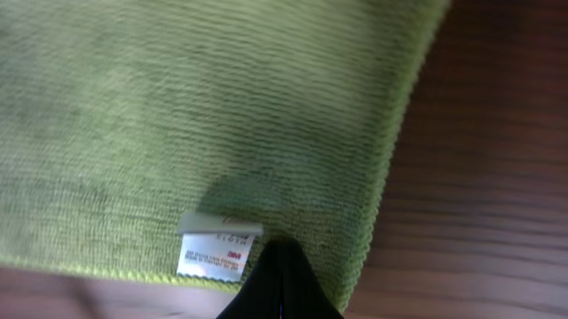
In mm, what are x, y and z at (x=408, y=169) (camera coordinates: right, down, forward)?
(41, 4, 93)

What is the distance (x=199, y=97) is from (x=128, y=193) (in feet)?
0.116

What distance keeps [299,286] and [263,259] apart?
0.017 metres

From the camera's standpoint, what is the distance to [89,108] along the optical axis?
0.077 m

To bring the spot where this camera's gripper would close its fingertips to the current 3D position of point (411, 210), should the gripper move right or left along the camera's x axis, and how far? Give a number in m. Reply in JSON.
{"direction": "right", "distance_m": 0.044}

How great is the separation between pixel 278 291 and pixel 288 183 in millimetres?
30

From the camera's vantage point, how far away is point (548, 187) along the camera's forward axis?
0.096 metres

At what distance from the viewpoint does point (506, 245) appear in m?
0.100

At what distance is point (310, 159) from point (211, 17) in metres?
0.047

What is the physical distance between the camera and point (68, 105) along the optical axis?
0.077m

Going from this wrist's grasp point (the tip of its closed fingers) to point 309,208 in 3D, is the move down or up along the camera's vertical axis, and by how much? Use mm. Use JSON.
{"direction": "up", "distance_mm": 19}

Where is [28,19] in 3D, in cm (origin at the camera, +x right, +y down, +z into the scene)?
(-6.3, -3.5, 7.2)

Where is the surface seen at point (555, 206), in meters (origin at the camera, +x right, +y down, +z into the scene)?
(0.094, 0.016, 0.098)

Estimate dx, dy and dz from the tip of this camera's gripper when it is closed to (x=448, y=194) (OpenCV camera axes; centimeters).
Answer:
(5.6, -2.3, 0.1)

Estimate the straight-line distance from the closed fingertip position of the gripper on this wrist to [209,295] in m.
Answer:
0.027

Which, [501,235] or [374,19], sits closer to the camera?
[374,19]

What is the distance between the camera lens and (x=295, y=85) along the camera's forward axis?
0.080 meters

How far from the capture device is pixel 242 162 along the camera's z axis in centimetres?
8.5

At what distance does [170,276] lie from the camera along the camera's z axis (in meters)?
0.092

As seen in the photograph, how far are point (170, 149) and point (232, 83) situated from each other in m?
0.026

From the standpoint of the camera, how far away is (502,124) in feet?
0.299

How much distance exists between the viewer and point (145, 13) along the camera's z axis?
0.237 feet

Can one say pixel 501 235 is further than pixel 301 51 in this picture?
Yes
